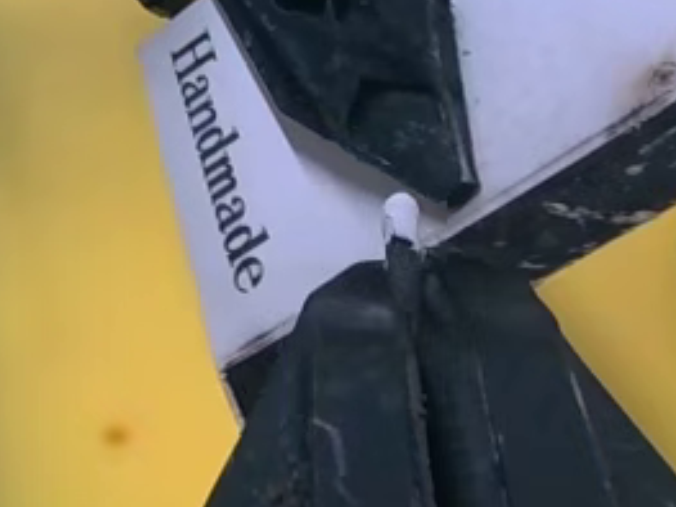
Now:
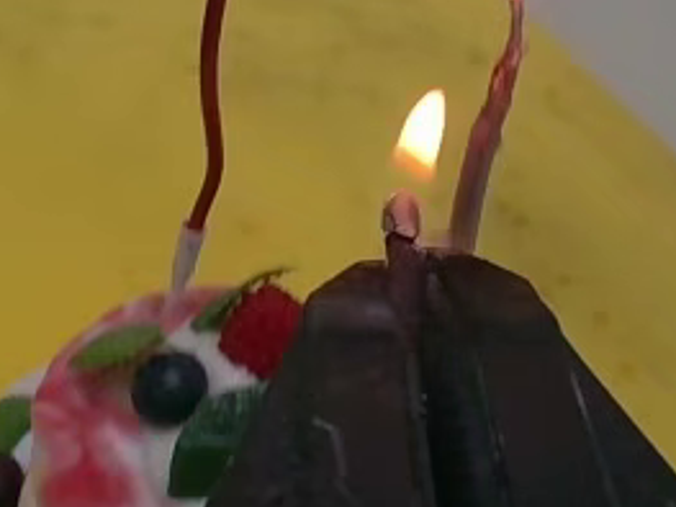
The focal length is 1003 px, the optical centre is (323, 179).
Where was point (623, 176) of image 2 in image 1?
out of view
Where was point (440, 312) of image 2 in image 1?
on the gripper
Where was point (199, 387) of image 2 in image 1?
out of view
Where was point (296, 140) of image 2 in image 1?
out of view
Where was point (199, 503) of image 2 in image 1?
out of view
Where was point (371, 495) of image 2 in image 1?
on the gripper
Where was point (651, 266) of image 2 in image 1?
out of view
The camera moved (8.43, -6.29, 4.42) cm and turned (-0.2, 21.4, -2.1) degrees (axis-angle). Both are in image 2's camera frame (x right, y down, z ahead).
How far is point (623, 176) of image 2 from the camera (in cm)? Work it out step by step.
Match in image 1: out of view, so can't triangulate
Estimated depth: about 39.1 cm
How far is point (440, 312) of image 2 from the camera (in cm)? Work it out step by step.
Match in image 1: it moves with the camera, so can't triangulate
Estimated depth: about 8.3 cm
